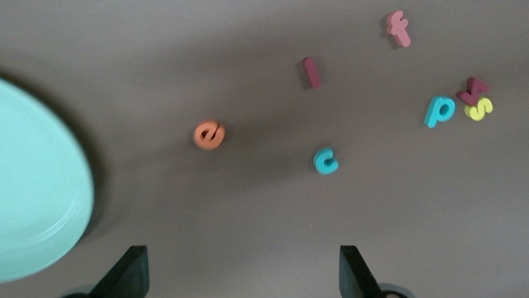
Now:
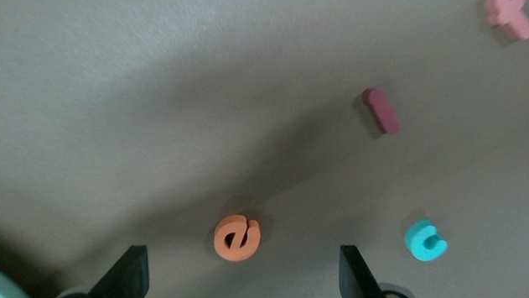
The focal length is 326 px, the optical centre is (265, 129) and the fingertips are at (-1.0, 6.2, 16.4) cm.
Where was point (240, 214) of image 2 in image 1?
[214, 120]
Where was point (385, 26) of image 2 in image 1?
[323, 21]
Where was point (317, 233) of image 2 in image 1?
[259, 143]
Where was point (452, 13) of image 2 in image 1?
[365, 22]
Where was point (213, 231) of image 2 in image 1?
[195, 126]
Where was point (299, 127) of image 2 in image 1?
[260, 73]
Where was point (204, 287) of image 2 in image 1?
[183, 163]
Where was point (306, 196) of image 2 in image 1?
[256, 118]
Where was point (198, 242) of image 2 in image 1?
[184, 132]
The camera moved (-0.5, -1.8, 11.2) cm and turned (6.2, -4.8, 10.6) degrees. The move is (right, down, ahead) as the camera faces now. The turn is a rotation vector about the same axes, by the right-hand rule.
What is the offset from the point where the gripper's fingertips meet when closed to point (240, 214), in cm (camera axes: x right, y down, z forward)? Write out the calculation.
Same point in image 1: (214, 120)
Lens distortion: small
Corrected for the turn = (214, 120) rotated by (-6.2, 4.8, -10.6) degrees = (244, 162)
Disparity in y = 162 − 214 = -52 px
Pixels from centre = 162 − 129 = 33 px
Depth = (focal length × move down − pixels from centre × move ahead) ÷ disparity = (326 × (-1.8) − 33 × 11.2) ÷ (-52) = (-586.8 − 369.6) ÷ (-52) = -956.4 ÷ (-52) = 18.4 cm
Right of the camera = (x − centre x) × depth ÷ focal length = (240 − 265) × 18.4 ÷ 326 = -1.4 cm
Down from the camera = (y − centre y) × depth ÷ focal length = (214 − 129) × 18.4 ÷ 326 = 4.8 cm
From the fingertips = (right, down, depth) − fingertips = (-1.4, 4.8, 18.4) − (-1.0, 6.2, 16.4) = (-0.4, -1.4, 2.0) cm
Between the fingers? no
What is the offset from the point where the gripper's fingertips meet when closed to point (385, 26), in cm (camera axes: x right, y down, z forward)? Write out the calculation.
Same point in image 1: (323, 21)
Lens distortion: small
Corrected for the turn = (323, 21) rotated by (-6.2, 4.8, -10.6) degrees = (332, 46)
Disparity in x = 332 − 385 = -53 px
Pixels from centre = 332 − 265 = 67 px
Depth = (focal length × move right − pixels from centre × move ahead) ÷ disparity = (326 × (-0.5) − 67 × 11.2) ÷ (-53) = (-163 − 750.4) ÷ (-53) = -913.4 ÷ (-53) = 17.2 cm
Right of the camera = (x − centre x) × depth ÷ focal length = (385 − 265) × 17.2 ÷ 326 = 6.3 cm
Down from the camera = (y − centre y) × depth ÷ focal length = (26 − 129) × 17.2 ÷ 326 = -5.4 cm
From the fingertips = (right, down, depth) − fingertips = (6.3, -5.4, 17.2) − (-1.0, 6.2, 16.4) = (7.3, -11.6, 0.8) cm
Between the fingers? no
